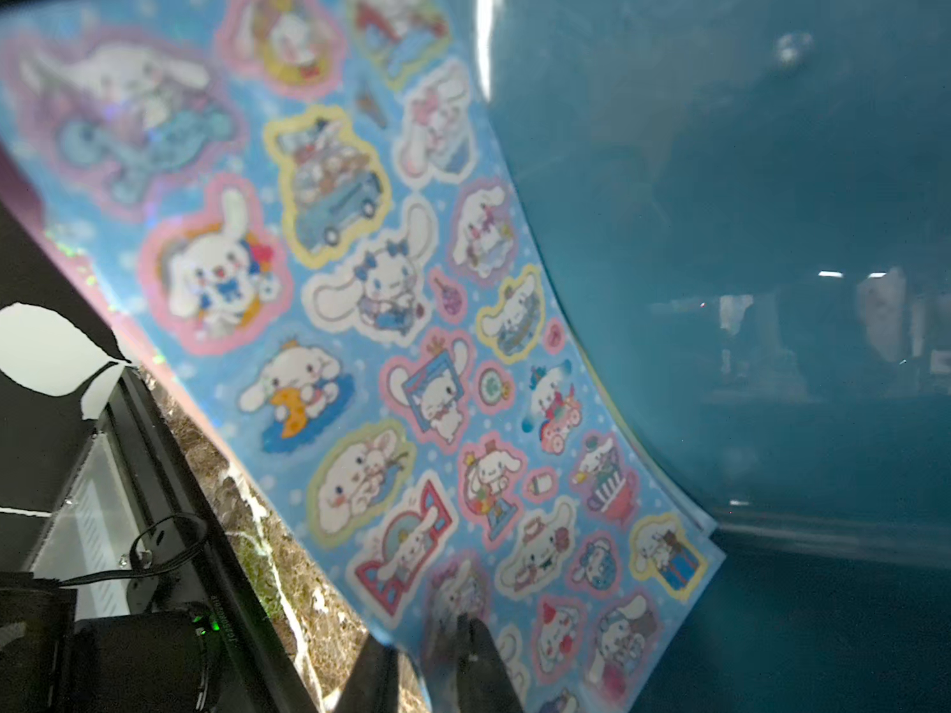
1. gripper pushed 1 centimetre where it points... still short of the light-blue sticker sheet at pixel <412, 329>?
yes
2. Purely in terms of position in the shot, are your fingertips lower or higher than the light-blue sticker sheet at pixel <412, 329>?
lower
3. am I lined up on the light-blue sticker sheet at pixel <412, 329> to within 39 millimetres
no
